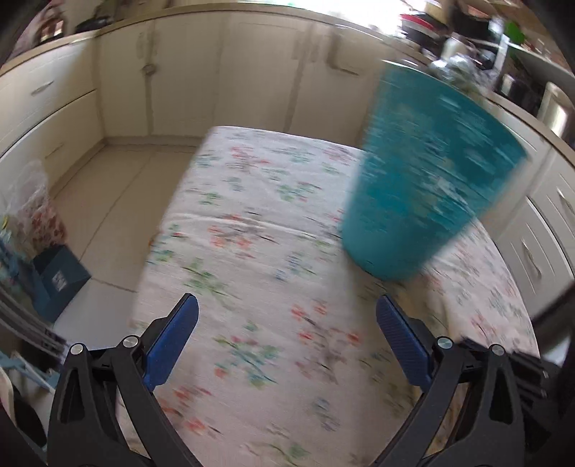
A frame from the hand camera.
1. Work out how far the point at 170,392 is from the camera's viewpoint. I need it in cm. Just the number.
8.9
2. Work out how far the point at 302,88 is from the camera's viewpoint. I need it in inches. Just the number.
32.9
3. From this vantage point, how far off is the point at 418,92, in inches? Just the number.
3.4
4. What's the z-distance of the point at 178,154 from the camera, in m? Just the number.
0.993
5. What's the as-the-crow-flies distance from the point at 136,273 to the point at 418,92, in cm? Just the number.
72.8
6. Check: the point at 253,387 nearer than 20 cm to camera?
Yes
